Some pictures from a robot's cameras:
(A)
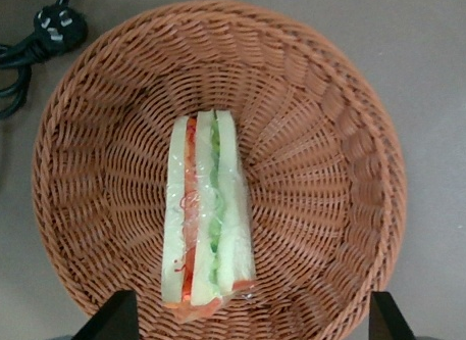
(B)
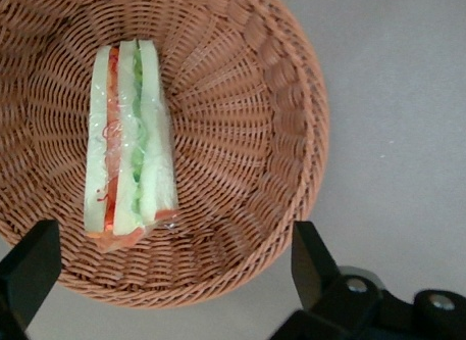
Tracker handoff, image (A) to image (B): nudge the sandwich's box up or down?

up

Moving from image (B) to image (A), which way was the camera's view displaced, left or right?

left

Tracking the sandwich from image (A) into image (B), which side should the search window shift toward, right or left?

left

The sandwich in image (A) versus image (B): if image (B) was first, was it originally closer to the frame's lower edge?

no

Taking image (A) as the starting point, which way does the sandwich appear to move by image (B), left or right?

left

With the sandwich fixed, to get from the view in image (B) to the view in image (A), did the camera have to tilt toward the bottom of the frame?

no

